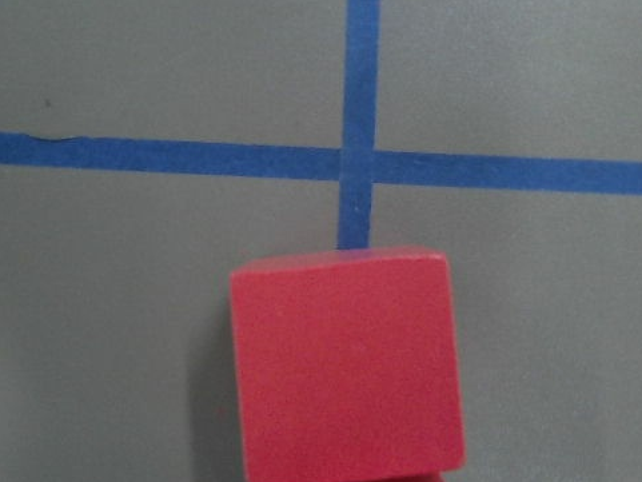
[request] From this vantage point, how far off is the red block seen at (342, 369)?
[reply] Somewhere near 0.141 m.
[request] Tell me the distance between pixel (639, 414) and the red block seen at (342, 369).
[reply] That's roughly 0.107 m.
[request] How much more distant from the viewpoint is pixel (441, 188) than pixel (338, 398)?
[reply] 0.047 m behind.
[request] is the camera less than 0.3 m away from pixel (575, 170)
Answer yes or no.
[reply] Yes.
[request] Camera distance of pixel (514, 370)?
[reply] The depth is 0.191 m.
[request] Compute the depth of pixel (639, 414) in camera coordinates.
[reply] Approximately 0.192 m.
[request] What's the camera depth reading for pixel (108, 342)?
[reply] Looks like 0.191 m.
